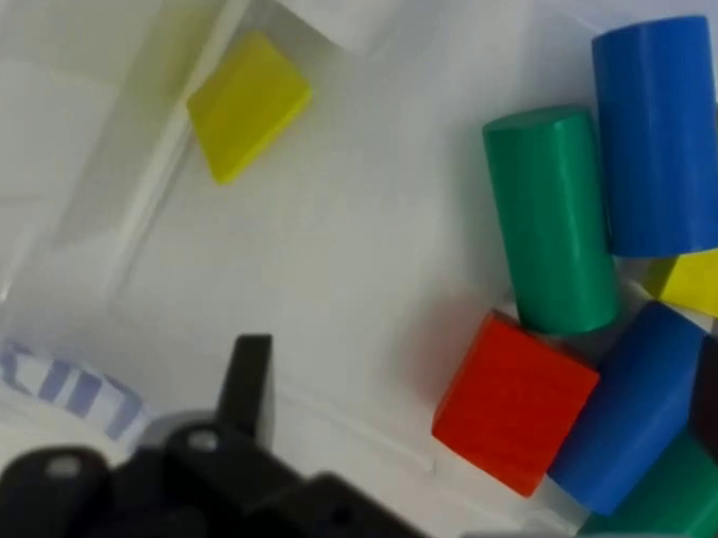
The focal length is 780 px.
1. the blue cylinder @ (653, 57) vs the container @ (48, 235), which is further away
The container
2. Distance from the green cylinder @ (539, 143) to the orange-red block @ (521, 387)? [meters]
0.070m
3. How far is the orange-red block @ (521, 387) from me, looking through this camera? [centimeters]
22.5cm
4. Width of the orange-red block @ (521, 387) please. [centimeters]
3.6cm
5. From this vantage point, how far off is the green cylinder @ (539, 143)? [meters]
0.207m
